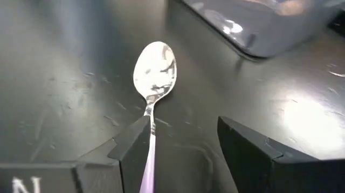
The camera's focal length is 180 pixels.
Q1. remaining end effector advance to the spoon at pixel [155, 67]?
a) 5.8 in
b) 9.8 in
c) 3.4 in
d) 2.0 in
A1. d

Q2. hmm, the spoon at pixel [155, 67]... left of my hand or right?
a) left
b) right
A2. a

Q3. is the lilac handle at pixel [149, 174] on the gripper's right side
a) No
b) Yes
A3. a

